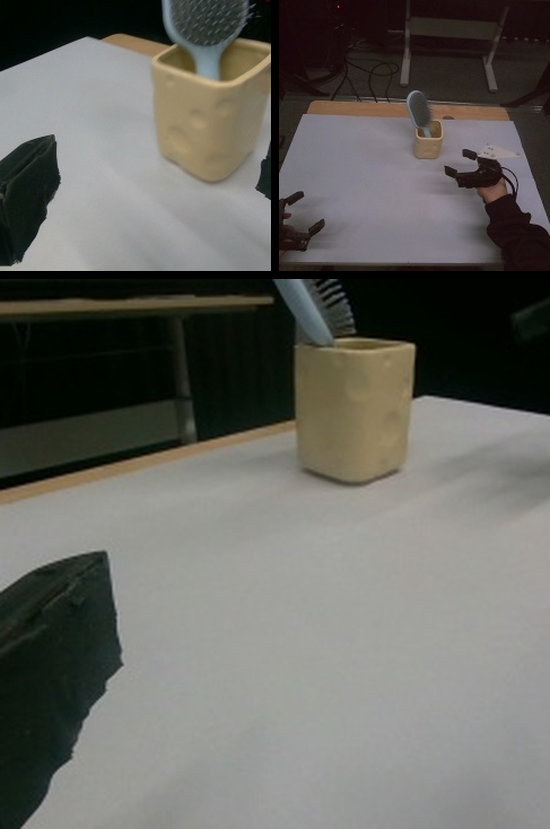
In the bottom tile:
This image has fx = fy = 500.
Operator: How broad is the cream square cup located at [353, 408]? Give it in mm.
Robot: 97
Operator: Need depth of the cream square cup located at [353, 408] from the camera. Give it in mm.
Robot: 400
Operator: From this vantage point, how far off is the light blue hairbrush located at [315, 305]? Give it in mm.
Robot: 399
